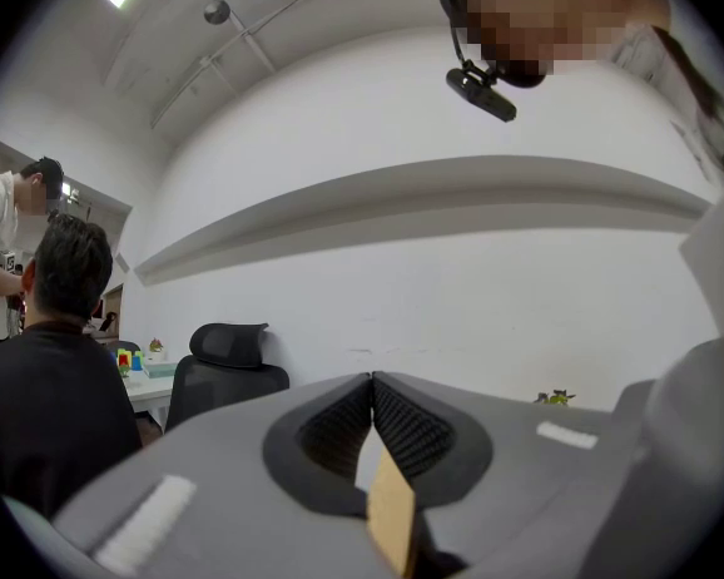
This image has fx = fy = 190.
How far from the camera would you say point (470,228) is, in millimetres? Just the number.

524

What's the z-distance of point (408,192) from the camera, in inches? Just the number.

21.8

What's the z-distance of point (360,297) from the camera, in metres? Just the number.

0.596

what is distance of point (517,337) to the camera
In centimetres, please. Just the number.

44.6

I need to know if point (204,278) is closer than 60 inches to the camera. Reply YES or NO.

YES

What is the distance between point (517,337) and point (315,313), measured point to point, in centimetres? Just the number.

63.9

